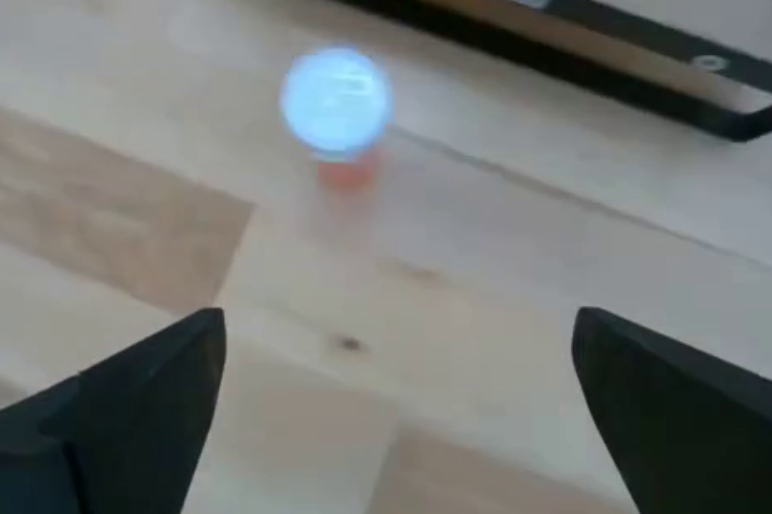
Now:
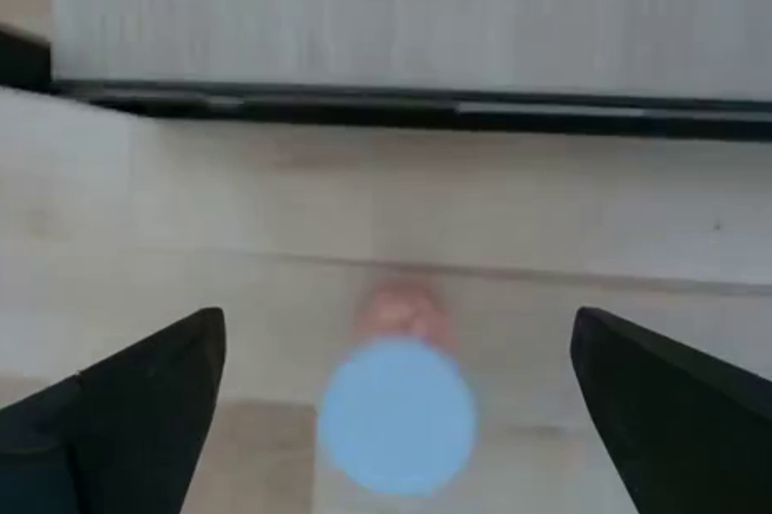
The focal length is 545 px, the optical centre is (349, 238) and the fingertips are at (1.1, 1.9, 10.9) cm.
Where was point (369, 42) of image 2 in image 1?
out of view
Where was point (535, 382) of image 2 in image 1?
[432, 233]
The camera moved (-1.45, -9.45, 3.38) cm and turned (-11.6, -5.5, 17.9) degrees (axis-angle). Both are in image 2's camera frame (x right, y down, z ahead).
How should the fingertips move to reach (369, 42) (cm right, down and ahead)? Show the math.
Same point in image 1: out of view, so can't triangulate
Estimated depth ≈ 11.3 cm
Right of the camera = (x − centre x) × depth / focal length = (369 − 349) × 11.3 / 545 = 0.4 cm
Down from the camera = (y − centre y) × depth / focal length = (42 − 238) × 11.3 / 545 = -4.1 cm
Offset = (right, down, depth) − fingertips = (0.4, -4.1, 11.3) − (1.1, 1.9, 10.9) = (-0.7, -6.0, 0.4) cm
Between the fingers? no
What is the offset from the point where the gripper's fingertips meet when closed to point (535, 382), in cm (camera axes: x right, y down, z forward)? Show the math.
Same point in image 1: (432, 233)
Lens distortion: small
Corrected for the turn = (432, 233) rotated by (11.6, 5.5, -17.9) degrees = (465, 86)
Parallax in y = 86 − 382 = -296 px
Pixels from centre = 86 − 238 = -152 px
Depth = (focal length × move down − pixels from centre × move ahead) / parallax = (545 × (-9.45) − (-152) × 3.38) / (-296) = (-5150.25 − (-513.76)) / (-296) = -4636.49 / (-296) = 15.7 cm
Right of the camera = (x − centre x) × depth / focal length = (535 − 349) × 15.7 / 545 = 5.4 cm
Down from the camera = (y − centre y) × depth / focal length = (382 − 238) × 15.7 / 545 = 4.1 cm
Offset = (right, down, depth) − fingertips = (5.4, 4.1, 15.7) − (1.1, 1.9, 10.9) = (4.3, 2.2, 4.8) cm
Between the fingers? no
